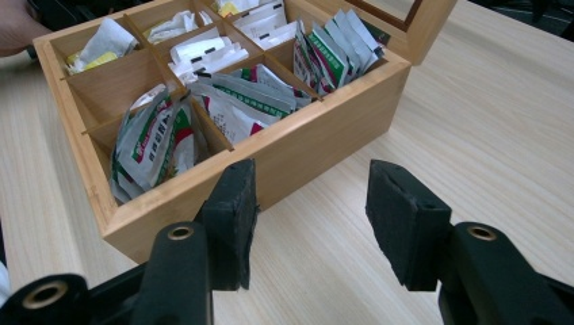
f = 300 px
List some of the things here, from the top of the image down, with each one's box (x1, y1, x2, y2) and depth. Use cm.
1. wooden compartment box: [35, 0, 455, 263], 24.7 cm
2. white paper packet: [234, 1, 287, 39], 28.5 cm
3. white paper packet: [253, 22, 296, 50], 26.9 cm
4. white paper packet: [171, 27, 219, 64], 26.9 cm
5. white paper packet: [171, 37, 231, 64], 26.2 cm
6. white paper packet: [130, 84, 167, 110], 24.0 cm

